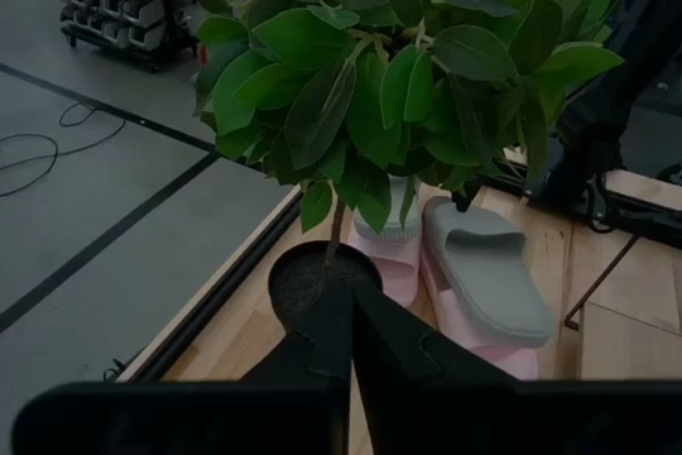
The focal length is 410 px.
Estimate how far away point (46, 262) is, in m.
1.702
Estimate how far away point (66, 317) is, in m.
1.519
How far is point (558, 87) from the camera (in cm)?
18.6
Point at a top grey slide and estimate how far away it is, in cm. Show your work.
Position in the image: (475, 240)
Opposite edges: (453, 202), (536, 347)
Size in the image = √((536 - 453)² + (347 - 202)²) = 167 px
Real size ≈ 19.9 cm
Distance from the camera = focal length · real size / size in the image = 410 · 19.9 / 167 = 48.9 cm
